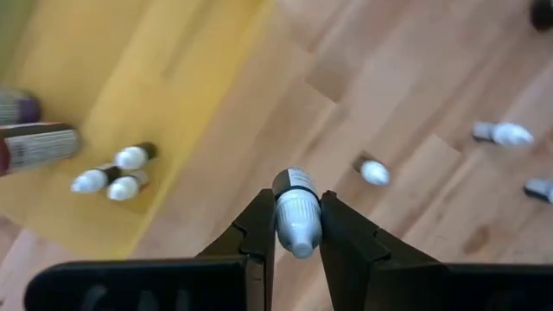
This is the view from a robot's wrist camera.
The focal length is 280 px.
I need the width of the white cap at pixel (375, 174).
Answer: 0.022 meters wide.
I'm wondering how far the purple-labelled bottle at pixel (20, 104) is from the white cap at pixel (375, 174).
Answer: That's roughly 0.293 meters.
